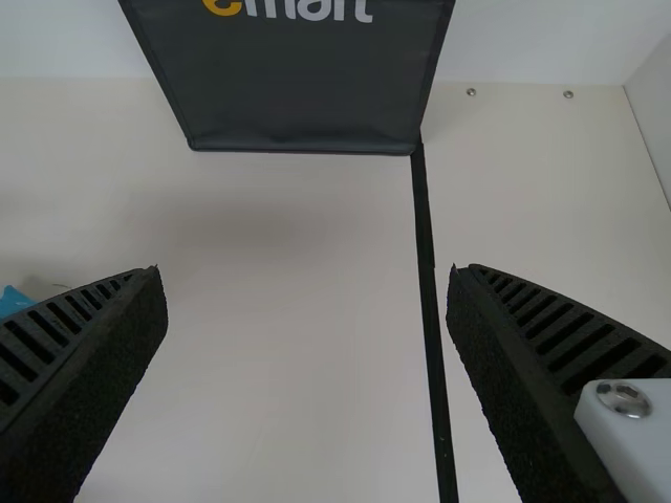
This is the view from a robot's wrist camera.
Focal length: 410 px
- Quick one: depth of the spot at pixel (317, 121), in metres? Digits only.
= 0.494
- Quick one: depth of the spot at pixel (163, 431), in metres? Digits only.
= 0.396
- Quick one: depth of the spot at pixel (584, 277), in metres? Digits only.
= 0.478
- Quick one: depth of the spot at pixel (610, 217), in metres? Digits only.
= 0.513
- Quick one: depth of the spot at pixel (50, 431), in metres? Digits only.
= 0.065
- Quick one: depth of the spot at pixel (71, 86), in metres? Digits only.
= 0.579
